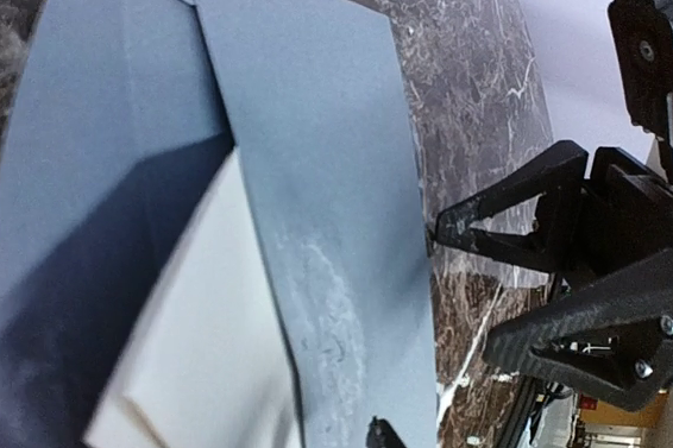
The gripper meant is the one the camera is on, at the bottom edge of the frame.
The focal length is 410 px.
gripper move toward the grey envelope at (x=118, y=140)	left 0.039 m; up 0.071 m; forward 0.012 m
